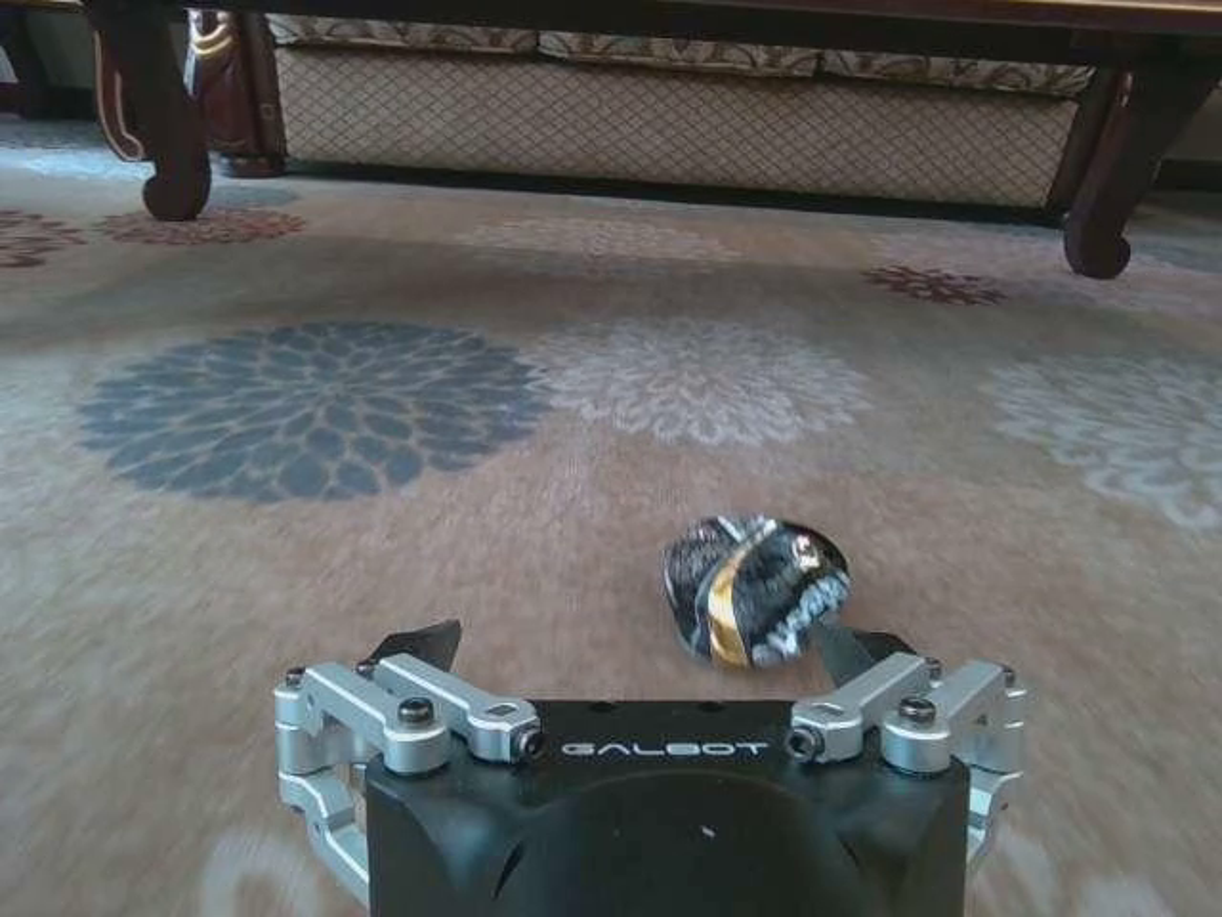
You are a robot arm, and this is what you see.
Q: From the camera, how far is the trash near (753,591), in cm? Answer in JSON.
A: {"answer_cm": 37.1}
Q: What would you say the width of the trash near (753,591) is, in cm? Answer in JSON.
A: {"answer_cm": 9.1}
